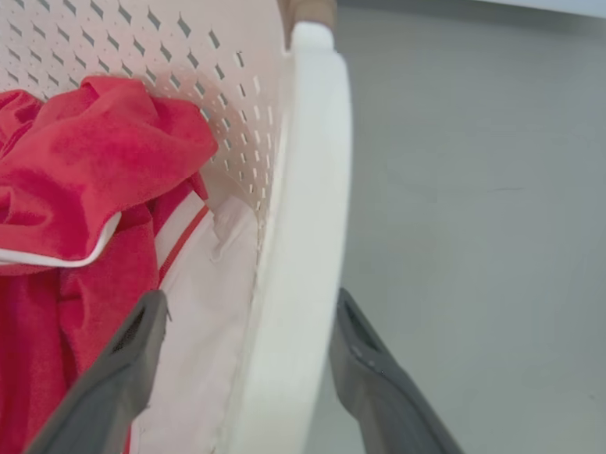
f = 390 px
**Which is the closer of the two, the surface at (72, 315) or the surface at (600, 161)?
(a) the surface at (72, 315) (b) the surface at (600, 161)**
a

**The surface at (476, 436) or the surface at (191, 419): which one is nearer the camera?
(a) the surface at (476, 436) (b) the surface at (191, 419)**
b

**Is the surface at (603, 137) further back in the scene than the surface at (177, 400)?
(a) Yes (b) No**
a

